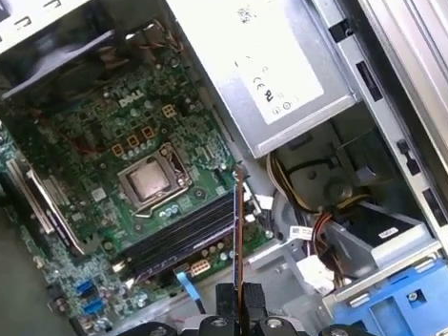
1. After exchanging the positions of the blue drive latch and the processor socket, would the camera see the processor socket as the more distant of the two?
No
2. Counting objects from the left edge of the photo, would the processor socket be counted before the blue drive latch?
Yes
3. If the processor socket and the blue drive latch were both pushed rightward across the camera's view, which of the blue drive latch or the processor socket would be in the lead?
The blue drive latch
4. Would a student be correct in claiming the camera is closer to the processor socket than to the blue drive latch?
No
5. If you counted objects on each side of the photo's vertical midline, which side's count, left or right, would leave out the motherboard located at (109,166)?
Right
